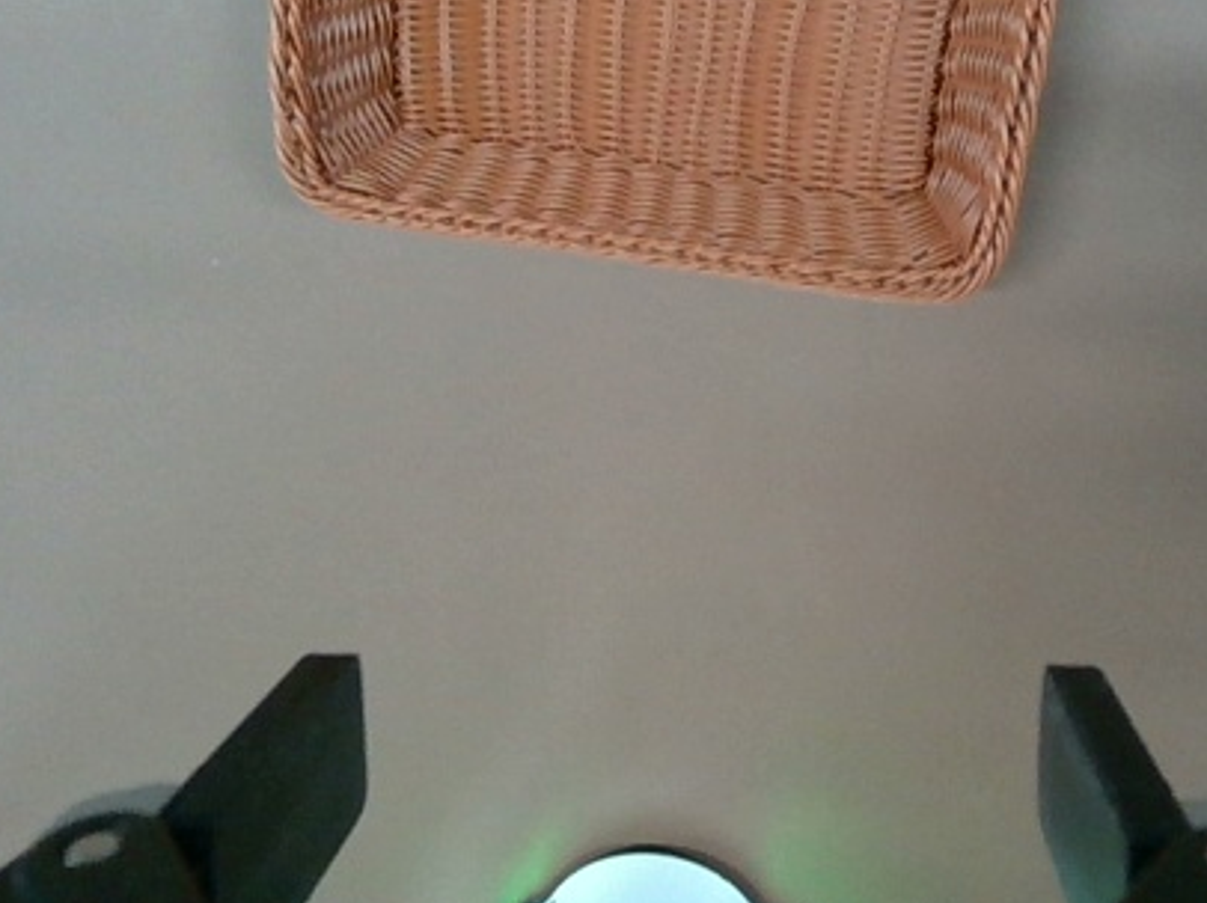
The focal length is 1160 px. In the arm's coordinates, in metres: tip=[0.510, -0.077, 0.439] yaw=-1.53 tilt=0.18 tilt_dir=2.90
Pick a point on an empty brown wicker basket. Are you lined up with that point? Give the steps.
Empty brown wicker basket: at (652, 203)
Spot straight below the gripper: (798, 194)
Error right in the image ≈ -0.071 m
Error up in the image ≈ 0.000 m
Image right, in the arm's axes = (cos(yaw), sin(yaw)) = (cos(-1.53), sin(-1.53)) = (0.041, -0.999)
Image up, in the arm's axes = (-sin(yaw), cos(yaw)) = (0.999, 0.041)
Move = error right × image right + error up × image up = -0.071 × (0.041, -0.999) + 0.000 × (0.999, 0.041) = (-0.003, 0.071) m
Target = tip + move = (0.510, -0.077) + (-0.003, 0.071) = (0.507, -0.006) m
Length of the move = √((-0.003)² + 0.071²) = 0.071 m
Lined up (within 0.02 m)? 0.071 ≥ 0.02, so no
